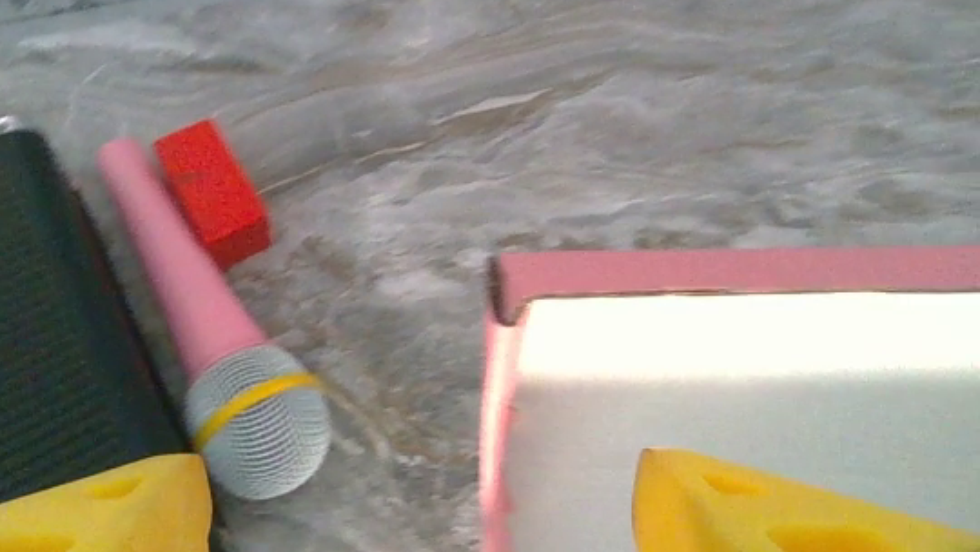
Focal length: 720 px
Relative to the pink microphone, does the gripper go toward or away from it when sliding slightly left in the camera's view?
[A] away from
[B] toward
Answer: B
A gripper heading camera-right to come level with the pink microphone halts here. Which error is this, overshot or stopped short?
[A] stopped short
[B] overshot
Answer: B
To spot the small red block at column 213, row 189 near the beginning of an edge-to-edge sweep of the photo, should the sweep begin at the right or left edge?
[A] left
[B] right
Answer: A
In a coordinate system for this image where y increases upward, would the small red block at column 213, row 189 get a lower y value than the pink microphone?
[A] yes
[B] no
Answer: B
